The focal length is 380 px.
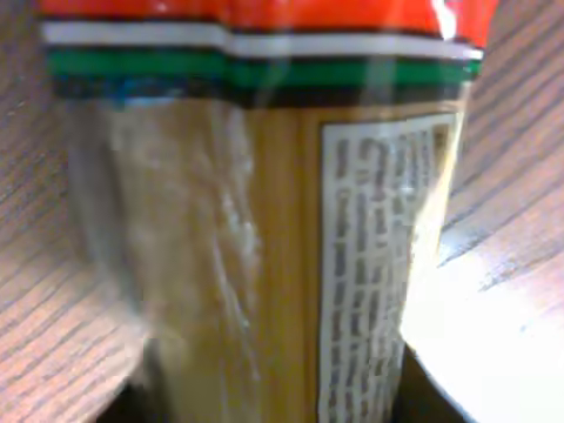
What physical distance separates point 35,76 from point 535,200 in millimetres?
118

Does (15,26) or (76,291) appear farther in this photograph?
(76,291)

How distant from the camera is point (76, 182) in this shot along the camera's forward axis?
0.088 meters

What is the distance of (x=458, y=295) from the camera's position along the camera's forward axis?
101 millimetres

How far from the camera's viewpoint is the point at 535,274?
0.326ft

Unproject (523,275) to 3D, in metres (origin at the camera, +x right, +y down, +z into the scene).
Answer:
(0.064, 0.017, 0.099)

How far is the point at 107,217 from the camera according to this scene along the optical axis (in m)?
0.089

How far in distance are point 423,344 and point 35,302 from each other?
0.342 feet

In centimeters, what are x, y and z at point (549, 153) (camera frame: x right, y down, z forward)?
(6.4, -1.4, 8.8)

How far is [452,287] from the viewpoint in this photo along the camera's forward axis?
0.329 ft

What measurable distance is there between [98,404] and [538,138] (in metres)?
0.137

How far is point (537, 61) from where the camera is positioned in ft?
0.267

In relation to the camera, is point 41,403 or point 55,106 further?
point 41,403

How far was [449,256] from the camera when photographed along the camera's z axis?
0.097 meters

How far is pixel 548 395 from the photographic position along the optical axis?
11.4 cm
